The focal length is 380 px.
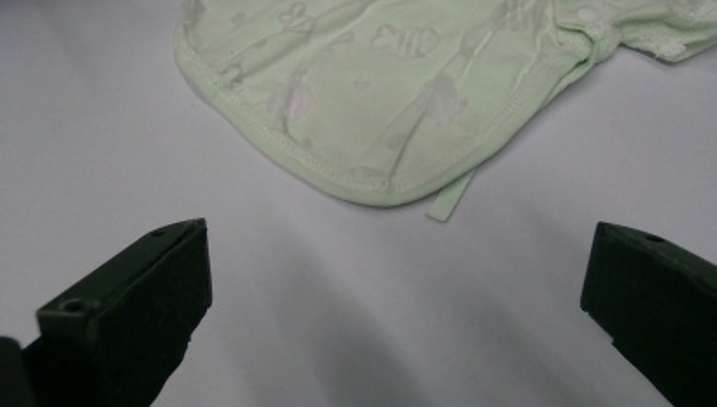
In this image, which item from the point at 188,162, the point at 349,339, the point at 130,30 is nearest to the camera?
the point at 349,339

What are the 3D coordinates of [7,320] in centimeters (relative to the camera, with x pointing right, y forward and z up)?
(-13.2, 14.2, -4.4)

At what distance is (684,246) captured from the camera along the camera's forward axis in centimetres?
12.3

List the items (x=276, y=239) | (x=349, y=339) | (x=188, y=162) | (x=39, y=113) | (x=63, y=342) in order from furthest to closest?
(x=39, y=113) → (x=188, y=162) → (x=276, y=239) → (x=349, y=339) → (x=63, y=342)

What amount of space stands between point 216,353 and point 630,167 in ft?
0.527

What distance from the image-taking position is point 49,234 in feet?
0.524

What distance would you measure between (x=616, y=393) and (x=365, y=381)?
0.071 meters

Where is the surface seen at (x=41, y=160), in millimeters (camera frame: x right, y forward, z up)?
(-153, 182, 21)

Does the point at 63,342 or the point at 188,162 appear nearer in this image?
the point at 63,342

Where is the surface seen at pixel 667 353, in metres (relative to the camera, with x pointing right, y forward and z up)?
(0.053, 0.065, -0.026)

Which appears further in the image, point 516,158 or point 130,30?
point 130,30

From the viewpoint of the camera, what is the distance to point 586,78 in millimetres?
163

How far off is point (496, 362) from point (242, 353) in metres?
0.080

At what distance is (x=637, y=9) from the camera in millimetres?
165

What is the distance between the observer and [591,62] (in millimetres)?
160

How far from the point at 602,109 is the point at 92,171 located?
22.4 cm

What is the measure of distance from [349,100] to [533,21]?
92 mm

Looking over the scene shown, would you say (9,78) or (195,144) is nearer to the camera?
(195,144)

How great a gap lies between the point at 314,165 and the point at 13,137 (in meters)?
0.165

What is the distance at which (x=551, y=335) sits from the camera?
0.379 feet

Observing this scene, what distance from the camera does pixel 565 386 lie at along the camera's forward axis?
0.356 feet

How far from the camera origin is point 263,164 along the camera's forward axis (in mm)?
163

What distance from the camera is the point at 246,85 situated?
18.4 cm
